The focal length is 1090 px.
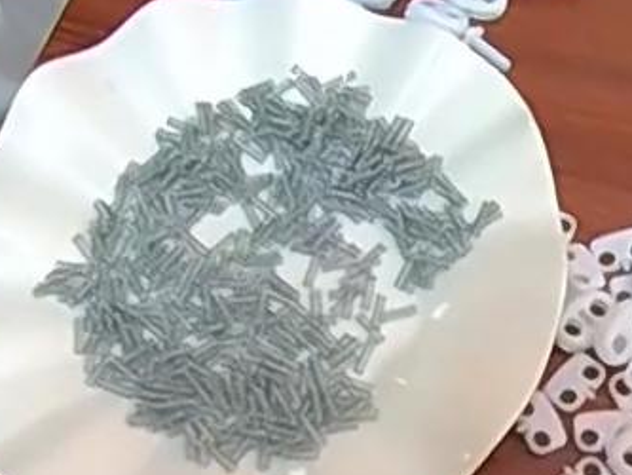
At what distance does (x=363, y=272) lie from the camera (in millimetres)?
347

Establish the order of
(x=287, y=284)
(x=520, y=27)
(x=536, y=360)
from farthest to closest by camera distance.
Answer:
(x=520, y=27)
(x=287, y=284)
(x=536, y=360)

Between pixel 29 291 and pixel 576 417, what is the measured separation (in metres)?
0.172

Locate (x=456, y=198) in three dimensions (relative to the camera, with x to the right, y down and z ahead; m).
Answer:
(0.045, -0.012, 0.346)

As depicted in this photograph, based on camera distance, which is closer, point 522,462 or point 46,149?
point 522,462

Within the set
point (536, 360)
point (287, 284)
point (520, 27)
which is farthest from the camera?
point (520, 27)

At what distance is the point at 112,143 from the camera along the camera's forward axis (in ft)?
1.196

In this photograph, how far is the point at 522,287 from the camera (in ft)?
1.058

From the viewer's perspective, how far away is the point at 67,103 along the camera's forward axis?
36.6cm

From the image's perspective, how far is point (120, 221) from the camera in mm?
358

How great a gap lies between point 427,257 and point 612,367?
2.56 inches

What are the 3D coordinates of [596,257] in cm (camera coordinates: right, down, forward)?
(8.9, 0.6, 34.5)

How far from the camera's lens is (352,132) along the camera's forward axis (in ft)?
1.186

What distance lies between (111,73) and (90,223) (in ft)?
0.175

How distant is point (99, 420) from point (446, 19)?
0.179m

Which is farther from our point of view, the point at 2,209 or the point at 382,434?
the point at 2,209

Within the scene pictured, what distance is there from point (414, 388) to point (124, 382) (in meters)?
0.088

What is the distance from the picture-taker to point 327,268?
34.9 centimetres

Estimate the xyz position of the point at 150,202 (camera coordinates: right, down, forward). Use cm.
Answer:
(-5.4, -1.2, 36.1)

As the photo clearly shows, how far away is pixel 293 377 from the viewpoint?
13.04 inches

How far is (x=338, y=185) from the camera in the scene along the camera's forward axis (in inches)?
14.02

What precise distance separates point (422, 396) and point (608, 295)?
0.068m

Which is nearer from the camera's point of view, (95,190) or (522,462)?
(522,462)
